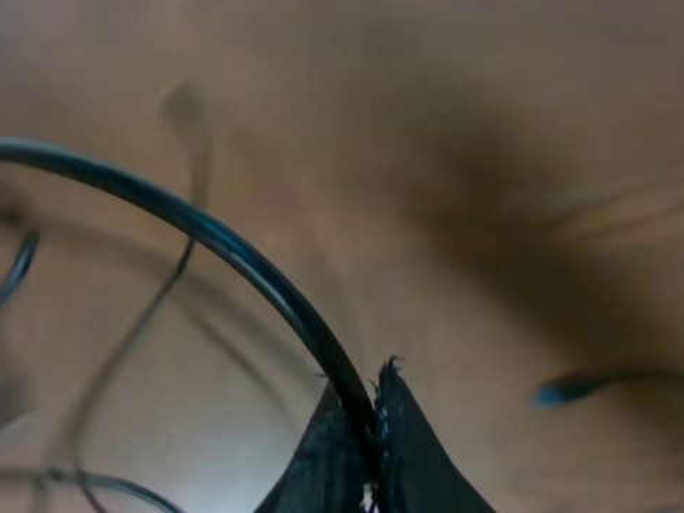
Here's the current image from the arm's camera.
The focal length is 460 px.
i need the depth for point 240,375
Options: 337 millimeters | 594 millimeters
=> 337 millimeters
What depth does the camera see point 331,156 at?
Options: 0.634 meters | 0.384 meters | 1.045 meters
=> 0.384 meters
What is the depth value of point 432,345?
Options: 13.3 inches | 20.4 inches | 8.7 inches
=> 13.3 inches
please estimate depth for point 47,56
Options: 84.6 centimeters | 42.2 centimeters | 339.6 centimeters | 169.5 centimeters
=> 42.2 centimeters
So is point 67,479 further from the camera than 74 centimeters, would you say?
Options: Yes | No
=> No
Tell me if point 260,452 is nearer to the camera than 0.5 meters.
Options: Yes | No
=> Yes
